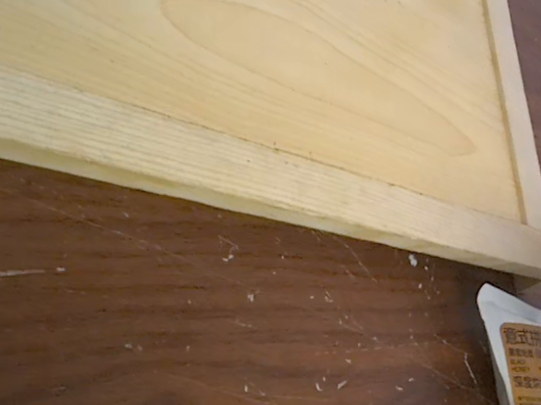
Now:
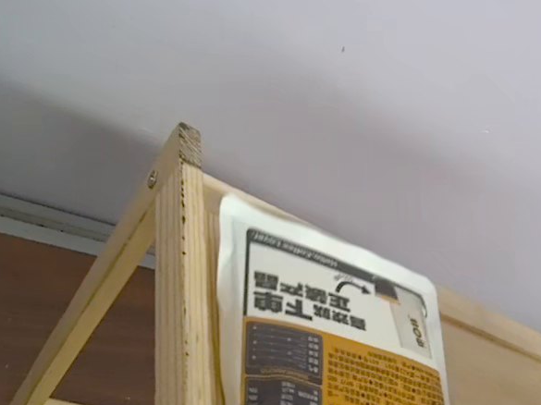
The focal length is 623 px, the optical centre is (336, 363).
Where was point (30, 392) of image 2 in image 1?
out of view
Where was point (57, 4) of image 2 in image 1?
out of view
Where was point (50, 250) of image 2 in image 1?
out of view
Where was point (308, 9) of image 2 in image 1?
out of view
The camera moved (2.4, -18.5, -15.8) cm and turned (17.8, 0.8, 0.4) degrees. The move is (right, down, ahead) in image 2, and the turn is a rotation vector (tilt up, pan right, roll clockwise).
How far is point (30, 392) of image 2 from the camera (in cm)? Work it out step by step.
Same point in image 1: out of view, so can't triangulate
Depth ~ 33.0 cm
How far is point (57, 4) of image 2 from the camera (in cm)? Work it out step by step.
Same point in image 1: out of view, so can't triangulate
Depth ~ 34.2 cm
